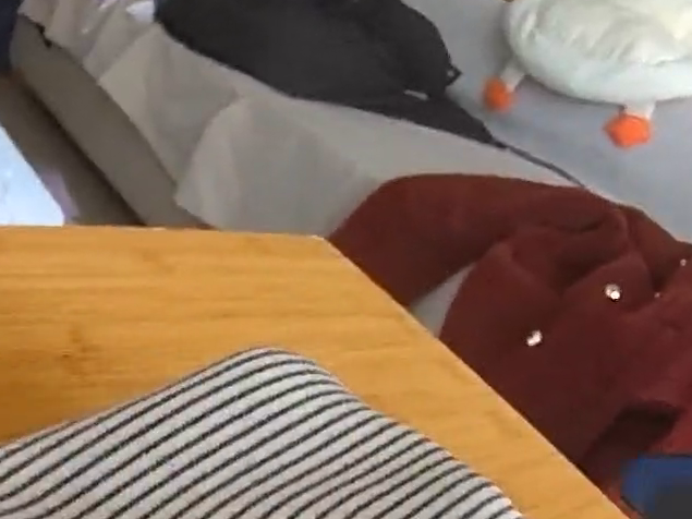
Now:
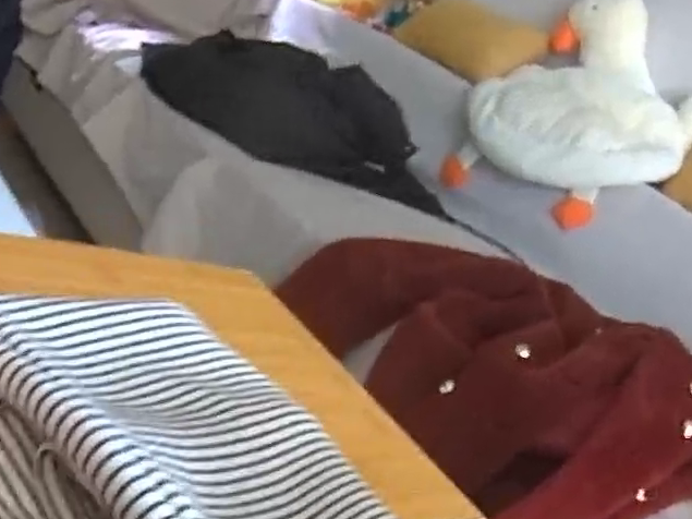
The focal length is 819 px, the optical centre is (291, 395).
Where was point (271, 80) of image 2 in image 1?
[295, 12]
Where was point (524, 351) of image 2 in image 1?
[614, 293]
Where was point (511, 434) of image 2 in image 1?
[612, 389]
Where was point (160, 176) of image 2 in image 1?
[189, 124]
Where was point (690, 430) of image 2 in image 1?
out of view
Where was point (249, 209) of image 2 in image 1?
[289, 152]
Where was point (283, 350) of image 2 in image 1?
[379, 336]
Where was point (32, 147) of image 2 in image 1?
[47, 106]
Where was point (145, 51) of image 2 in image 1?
out of view
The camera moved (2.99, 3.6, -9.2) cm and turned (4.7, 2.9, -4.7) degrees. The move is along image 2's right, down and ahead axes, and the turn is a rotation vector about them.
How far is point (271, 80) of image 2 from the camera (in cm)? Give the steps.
Same point in image 1: (295, 12)
Lens distortion: too large to triangulate
Estimated depth ≈ 148.0 cm
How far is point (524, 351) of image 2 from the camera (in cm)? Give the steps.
Same point in image 1: (614, 293)
Lens distortion: too large to triangulate
Estimated depth ≈ 88.9 cm
